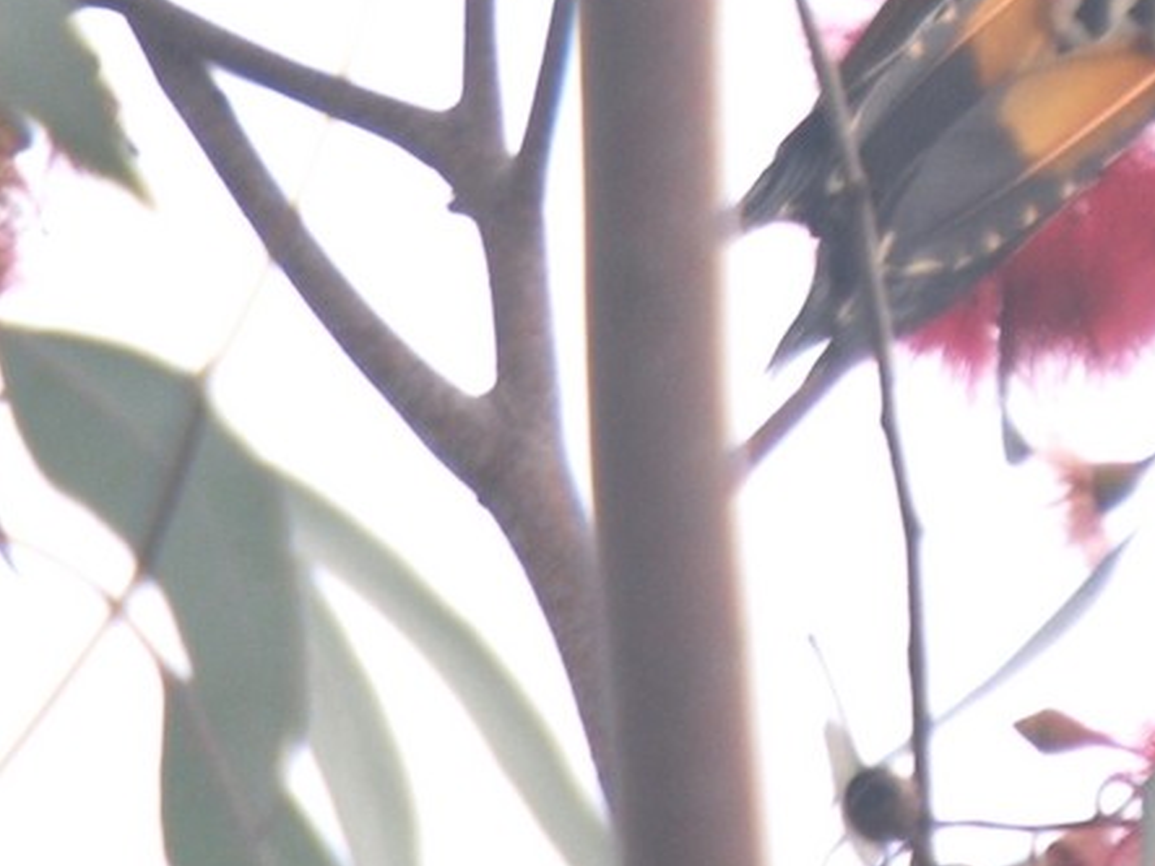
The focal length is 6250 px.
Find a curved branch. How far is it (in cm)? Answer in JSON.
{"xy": [185, 61], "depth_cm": 104.3}
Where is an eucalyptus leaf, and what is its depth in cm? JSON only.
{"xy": [180, 537], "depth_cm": 113.0}
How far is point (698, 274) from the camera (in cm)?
83.9
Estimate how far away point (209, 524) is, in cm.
113.2
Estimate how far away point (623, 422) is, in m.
0.83
